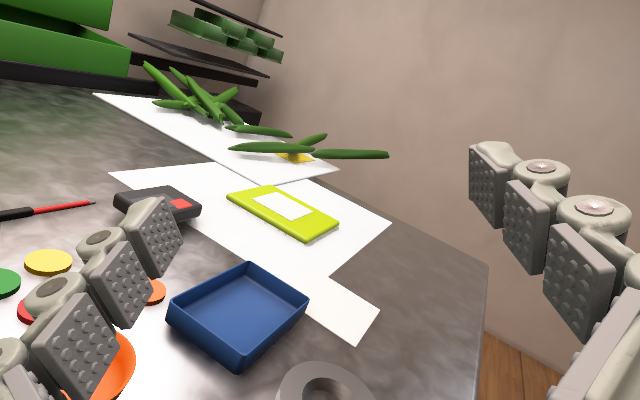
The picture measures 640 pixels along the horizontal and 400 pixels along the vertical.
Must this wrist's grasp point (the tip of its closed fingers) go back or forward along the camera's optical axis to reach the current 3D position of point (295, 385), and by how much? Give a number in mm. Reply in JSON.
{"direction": "forward", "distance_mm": 309}

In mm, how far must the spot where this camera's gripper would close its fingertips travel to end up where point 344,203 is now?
1080

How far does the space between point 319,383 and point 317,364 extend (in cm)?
2.3

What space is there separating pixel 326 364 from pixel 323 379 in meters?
0.024

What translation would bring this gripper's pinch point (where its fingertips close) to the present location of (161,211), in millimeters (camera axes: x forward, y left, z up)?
(-4, 59, -6)

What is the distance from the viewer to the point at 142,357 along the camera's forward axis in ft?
1.458

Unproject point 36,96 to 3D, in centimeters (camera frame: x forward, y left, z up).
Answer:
(112.1, 83.3, 30.4)

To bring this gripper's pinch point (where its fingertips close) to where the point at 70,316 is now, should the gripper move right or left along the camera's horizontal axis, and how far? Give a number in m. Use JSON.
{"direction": "left", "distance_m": 0.061}

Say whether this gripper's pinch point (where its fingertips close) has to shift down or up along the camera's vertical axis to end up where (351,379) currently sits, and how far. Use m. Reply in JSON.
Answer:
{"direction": "down", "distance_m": 0.237}

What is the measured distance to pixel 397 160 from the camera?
8.401ft

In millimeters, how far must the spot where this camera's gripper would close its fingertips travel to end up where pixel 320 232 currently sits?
765

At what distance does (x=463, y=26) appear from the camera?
227.0 centimetres

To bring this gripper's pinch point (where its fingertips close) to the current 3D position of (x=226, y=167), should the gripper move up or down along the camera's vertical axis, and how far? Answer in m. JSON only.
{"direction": "up", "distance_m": 0.095}

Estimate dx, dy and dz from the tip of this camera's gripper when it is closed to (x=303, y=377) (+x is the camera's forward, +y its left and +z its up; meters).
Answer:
(0.325, 0.019, -0.222)

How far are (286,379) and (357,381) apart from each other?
3.94 inches

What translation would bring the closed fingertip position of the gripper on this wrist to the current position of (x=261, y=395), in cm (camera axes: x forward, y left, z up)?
(30.5, 6.8, -23.5)

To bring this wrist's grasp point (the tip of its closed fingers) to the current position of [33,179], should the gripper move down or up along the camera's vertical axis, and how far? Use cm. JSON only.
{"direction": "up", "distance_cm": 3.7}

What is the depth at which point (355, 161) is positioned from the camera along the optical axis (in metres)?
2.687

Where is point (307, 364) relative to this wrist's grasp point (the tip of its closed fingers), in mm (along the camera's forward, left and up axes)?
(347, 15, -216)

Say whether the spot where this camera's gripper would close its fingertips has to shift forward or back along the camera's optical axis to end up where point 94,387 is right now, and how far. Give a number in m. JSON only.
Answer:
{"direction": "back", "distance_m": 0.050}
